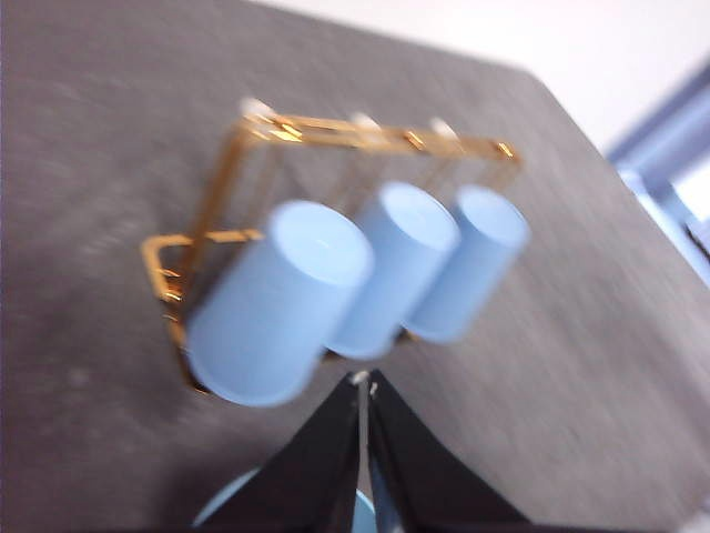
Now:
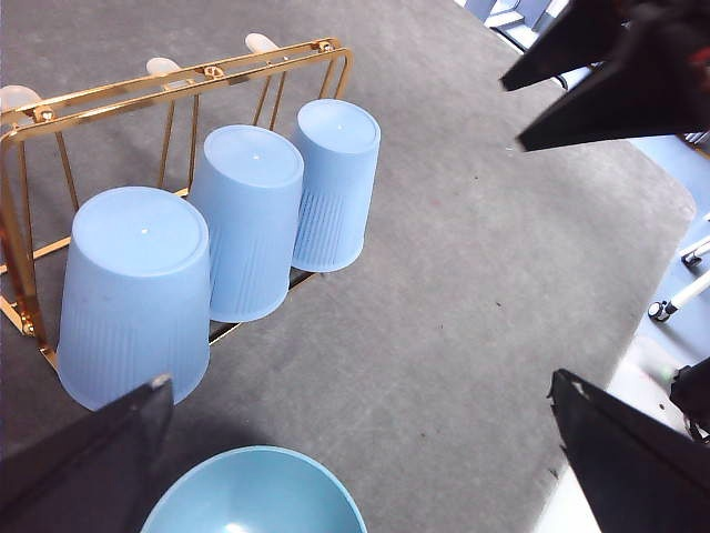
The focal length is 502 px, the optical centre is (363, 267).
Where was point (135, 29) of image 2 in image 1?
[324, 89]
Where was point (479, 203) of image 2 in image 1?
[577, 331]
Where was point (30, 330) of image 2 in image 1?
[174, 298]
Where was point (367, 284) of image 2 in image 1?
[454, 366]
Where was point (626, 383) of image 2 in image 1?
out of view
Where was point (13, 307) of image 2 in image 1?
[169, 276]
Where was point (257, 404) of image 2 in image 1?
hidden
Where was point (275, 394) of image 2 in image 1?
hidden
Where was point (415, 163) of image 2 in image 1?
[525, 273]
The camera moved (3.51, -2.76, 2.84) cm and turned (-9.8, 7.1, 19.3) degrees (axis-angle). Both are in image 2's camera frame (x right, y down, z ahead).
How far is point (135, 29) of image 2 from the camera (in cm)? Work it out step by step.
In image 1: (324, 89)
Lens distortion: small
Without the rotation = (324, 89) rotated by (9.8, -7.1, -19.3) degrees = (177, 18)
Parallax in x = 177 − 135 = 42 px
Pixels from centre = 177 − 363 = -186 px
Depth = (focal length × move right − pixels from centre × move ahead) / parallax = (502 × 3.51 − (-186) × 2.84) / 42 = (1762.02 − (-528.24)) / 42 = 2290.26 / 42 = 54.5 cm
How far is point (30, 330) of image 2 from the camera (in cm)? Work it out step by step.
In image 1: (174, 298)
Lens distortion: small
Without the rotation = (174, 298) rotated by (9.8, -7.1, -19.3) degrees = (110, 287)
Parallax in x = 110 − 30 = 80 px
Pixels from centre = 110 − 363 = -253 px
Depth = (focal length × move right − pixels from centre × move ahead) / parallax = (502 × 3.51 − (-253) × 2.84) / 80 = (1762.02 − (-718.52)) / 80 = 2480.54 / 80 = 31.0 cm
